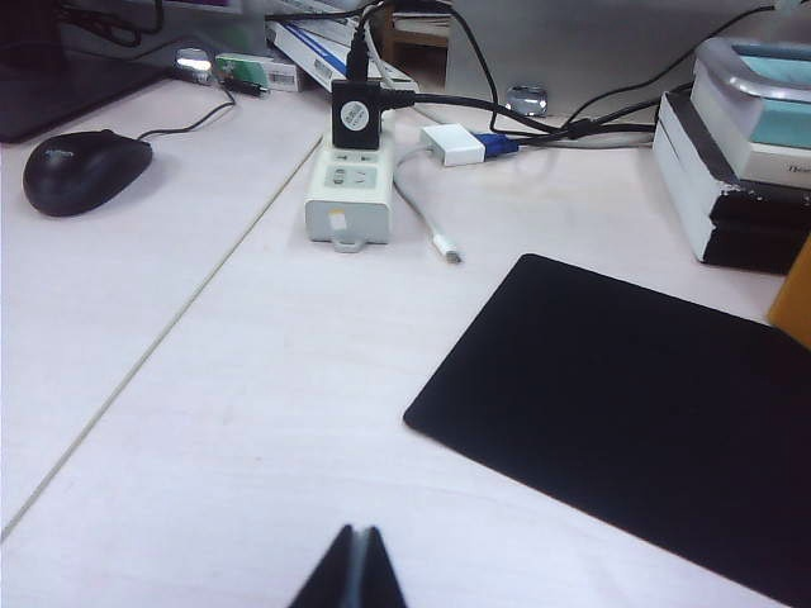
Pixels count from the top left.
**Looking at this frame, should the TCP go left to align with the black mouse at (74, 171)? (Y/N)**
Y.

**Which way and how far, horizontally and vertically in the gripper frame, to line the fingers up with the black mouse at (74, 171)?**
Left: 0.230 m / down: 0.033 m.

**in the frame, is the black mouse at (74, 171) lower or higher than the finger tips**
Higher.

